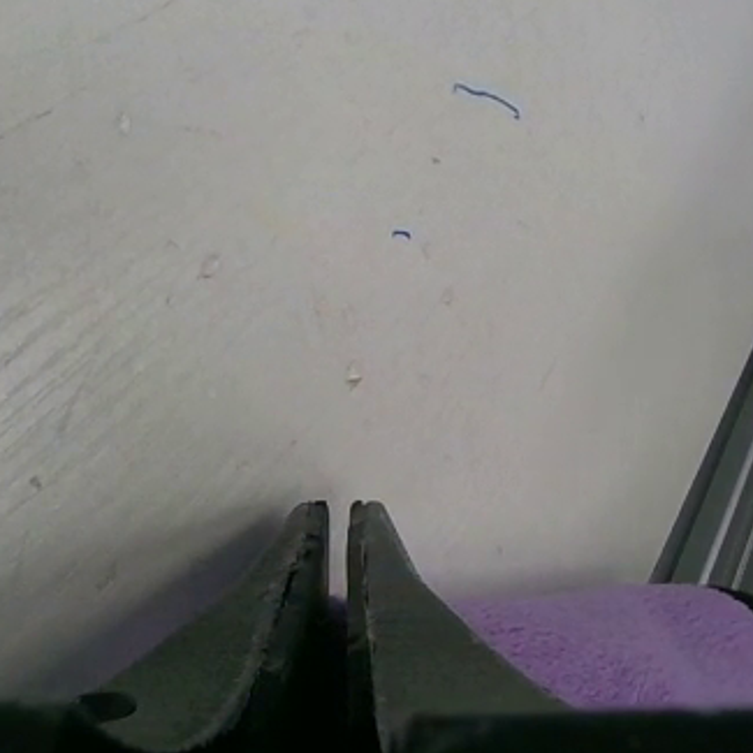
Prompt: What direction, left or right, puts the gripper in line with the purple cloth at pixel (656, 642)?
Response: right

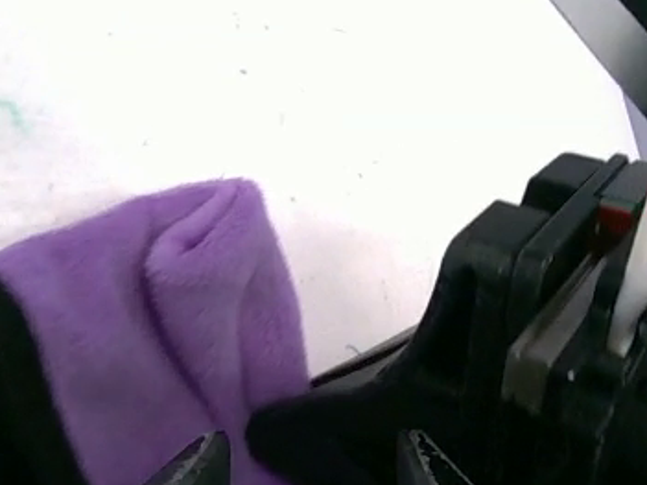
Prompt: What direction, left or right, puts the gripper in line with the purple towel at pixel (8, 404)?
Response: left

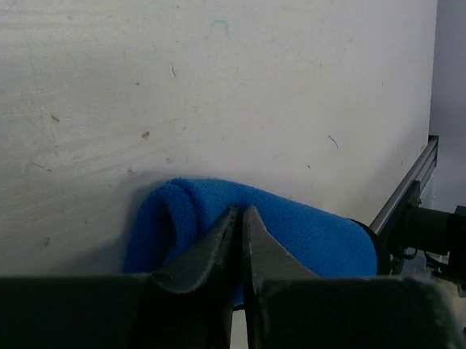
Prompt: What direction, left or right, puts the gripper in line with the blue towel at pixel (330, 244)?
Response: right

